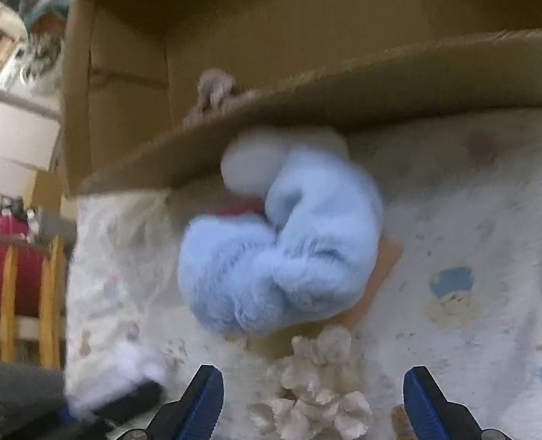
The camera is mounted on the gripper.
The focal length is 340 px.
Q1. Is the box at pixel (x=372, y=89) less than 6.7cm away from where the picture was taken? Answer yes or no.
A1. No.

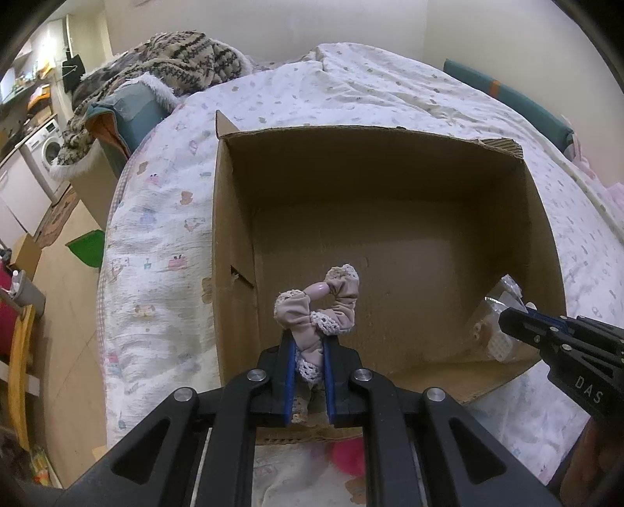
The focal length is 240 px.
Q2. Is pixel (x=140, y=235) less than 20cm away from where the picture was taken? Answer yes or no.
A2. No.

